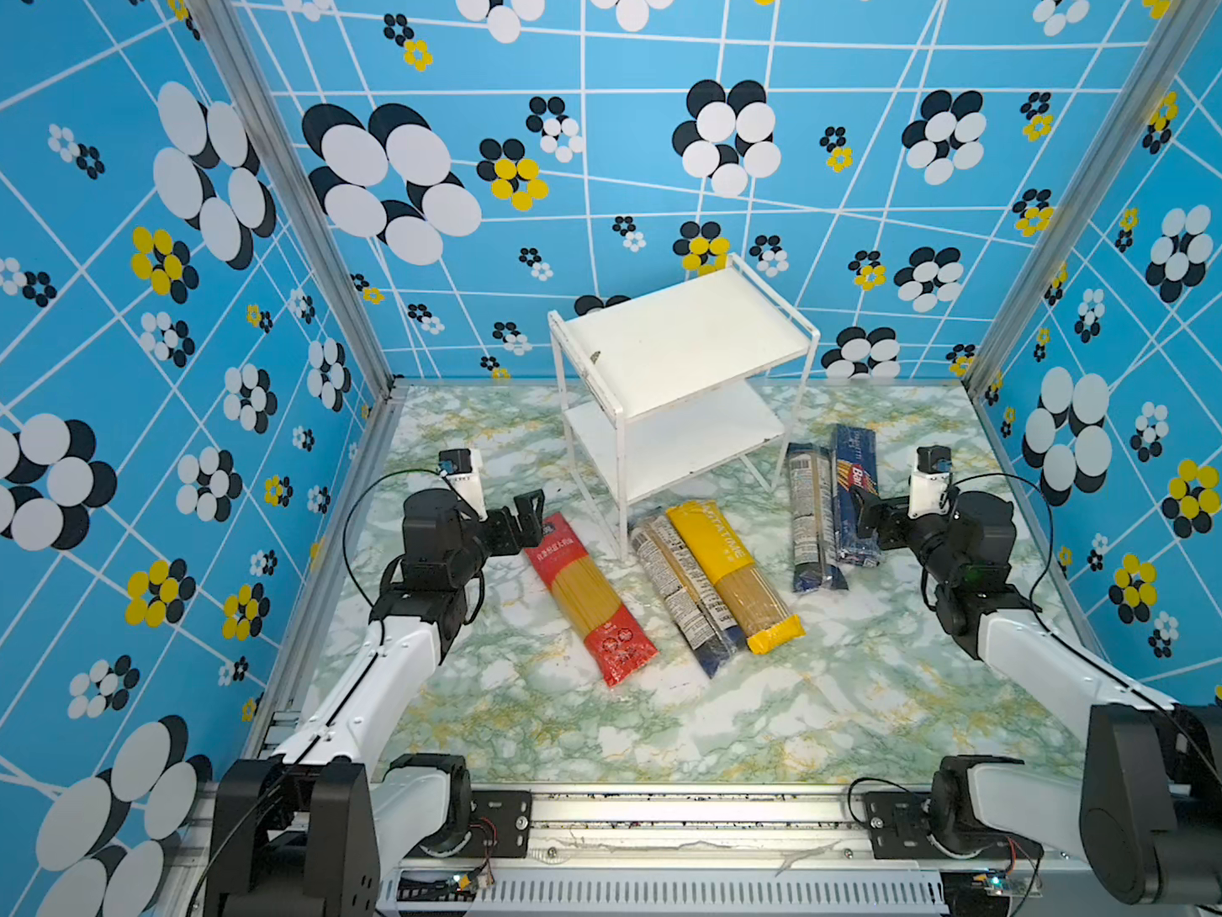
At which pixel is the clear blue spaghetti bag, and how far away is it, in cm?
(666, 561), 94.2 cm
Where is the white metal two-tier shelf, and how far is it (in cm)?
(664, 384), 76.6 cm
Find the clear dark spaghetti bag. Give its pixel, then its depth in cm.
(812, 564), 93.8 cm
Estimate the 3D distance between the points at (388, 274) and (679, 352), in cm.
58.8
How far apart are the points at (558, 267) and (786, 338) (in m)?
0.45
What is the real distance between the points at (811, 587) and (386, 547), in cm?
66.9
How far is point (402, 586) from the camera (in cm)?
66.0
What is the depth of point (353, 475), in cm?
115.1
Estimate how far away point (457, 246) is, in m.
1.04
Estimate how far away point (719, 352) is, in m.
0.80
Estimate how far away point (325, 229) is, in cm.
100.0
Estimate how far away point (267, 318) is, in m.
0.91
